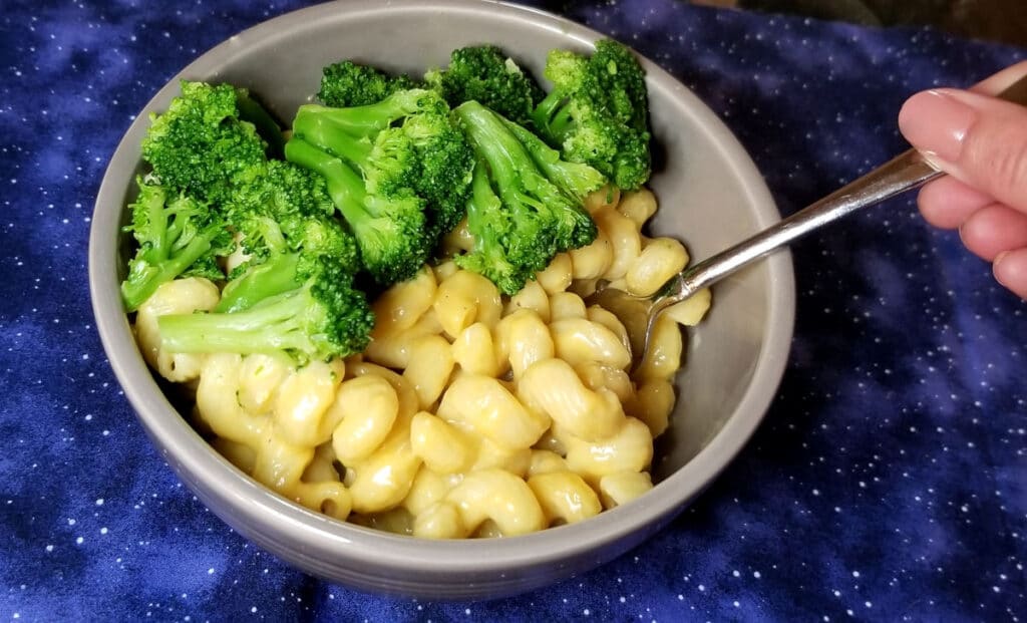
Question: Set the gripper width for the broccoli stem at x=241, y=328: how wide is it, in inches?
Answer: 0.4

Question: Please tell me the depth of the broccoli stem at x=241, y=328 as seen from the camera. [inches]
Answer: 12.9

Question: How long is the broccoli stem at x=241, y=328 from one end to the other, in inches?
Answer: 1.3

